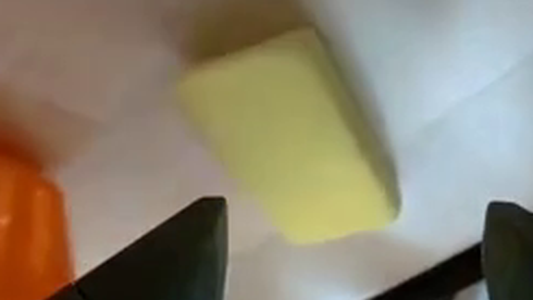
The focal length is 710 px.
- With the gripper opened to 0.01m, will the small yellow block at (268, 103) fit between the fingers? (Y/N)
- N
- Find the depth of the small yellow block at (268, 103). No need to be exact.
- About 0.11m
